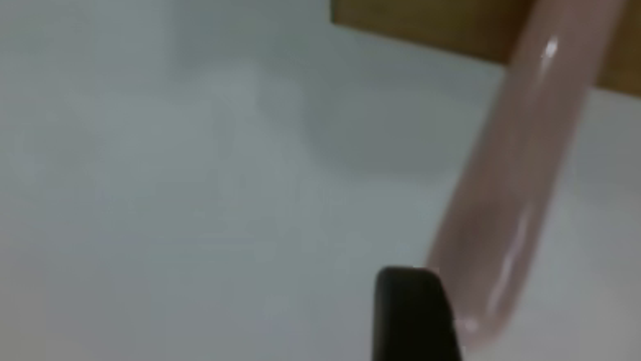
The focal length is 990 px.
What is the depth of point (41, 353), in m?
0.207
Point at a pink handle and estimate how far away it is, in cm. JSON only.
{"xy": [482, 250], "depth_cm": 13.8}
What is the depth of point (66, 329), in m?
0.204
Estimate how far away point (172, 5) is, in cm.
17.2
